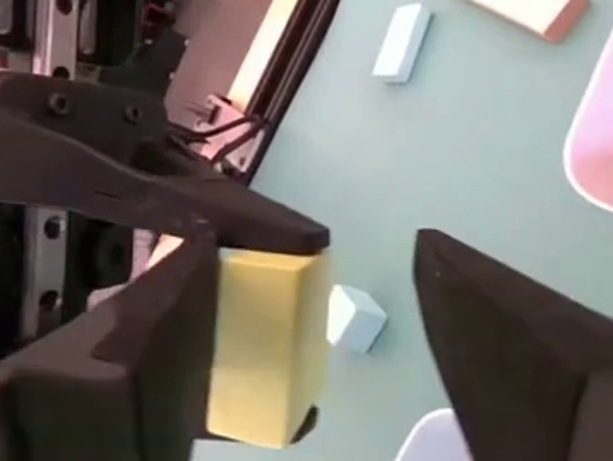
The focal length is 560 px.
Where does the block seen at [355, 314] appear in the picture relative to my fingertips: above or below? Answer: In the picture, the block seen at [355, 314] is below the fingertips.
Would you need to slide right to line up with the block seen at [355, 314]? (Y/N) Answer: Y
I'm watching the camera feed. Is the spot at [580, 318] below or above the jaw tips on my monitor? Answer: The spot at [580, 318] appears below the jaw tips in the shot.
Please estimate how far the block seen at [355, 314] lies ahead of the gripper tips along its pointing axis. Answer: 20.3 centimeters along the approach axis.
